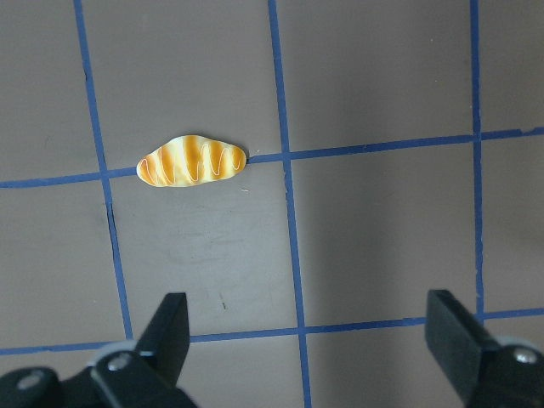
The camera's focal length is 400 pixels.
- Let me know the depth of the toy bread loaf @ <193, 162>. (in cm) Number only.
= 48.1
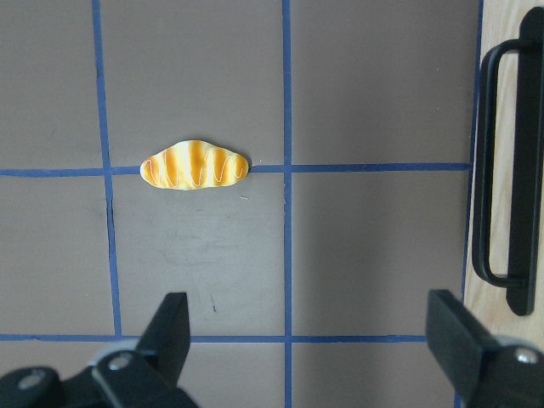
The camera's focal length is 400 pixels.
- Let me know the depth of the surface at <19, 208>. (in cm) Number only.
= 53.7
